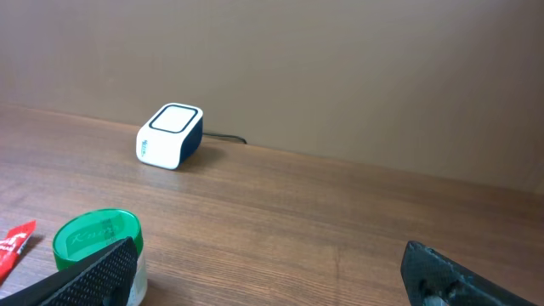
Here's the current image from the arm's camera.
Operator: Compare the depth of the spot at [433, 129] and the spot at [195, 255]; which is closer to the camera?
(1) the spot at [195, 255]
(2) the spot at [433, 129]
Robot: 1
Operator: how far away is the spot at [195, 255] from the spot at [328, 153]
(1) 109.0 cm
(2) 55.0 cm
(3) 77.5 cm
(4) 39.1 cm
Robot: 4
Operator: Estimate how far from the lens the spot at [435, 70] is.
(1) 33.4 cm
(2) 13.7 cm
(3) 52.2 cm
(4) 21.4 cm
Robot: 3
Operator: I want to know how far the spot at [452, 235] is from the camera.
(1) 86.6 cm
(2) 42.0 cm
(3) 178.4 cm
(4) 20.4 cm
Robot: 2
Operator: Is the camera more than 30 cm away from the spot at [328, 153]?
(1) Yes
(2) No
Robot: 1
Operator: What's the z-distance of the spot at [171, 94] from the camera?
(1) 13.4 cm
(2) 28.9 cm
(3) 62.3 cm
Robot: 3
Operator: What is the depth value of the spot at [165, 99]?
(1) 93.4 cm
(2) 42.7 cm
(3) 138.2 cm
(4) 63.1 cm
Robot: 4
